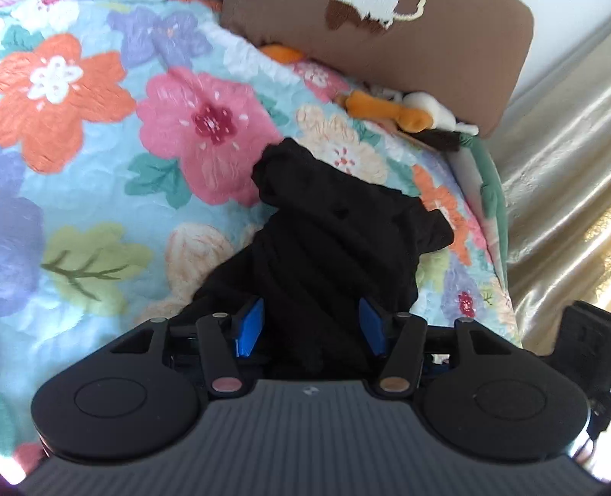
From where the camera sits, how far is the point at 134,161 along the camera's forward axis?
0.576 feet

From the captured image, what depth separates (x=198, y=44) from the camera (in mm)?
265

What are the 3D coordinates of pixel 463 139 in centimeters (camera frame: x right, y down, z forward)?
(35.0, -21.8, 54.9)

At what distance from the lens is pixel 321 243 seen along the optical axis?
7.54 inches

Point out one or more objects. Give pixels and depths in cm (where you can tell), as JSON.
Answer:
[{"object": "black garment", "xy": [336, 244], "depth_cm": 19.4}, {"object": "gold curtain", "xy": [553, 171]}, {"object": "brown pillow", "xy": [401, 49], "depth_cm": 37.0}, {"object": "floral quilt", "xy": [95, 183], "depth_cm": 15.0}]

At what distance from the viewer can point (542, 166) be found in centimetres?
67.5

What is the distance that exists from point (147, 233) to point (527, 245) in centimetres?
95.1

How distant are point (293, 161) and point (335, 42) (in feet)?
0.907

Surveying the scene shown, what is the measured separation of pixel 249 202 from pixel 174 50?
7.99 inches

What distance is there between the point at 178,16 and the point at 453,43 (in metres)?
0.437

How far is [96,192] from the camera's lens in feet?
0.487

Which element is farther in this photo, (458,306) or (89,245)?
(458,306)

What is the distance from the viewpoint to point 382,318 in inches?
4.14

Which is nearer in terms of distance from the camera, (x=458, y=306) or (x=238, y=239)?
(x=238, y=239)

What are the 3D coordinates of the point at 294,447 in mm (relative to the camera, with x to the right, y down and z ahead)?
(-3, 40, 43)

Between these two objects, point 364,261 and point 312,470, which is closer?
point 312,470

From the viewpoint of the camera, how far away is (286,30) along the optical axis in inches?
12.91

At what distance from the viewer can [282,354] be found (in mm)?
149
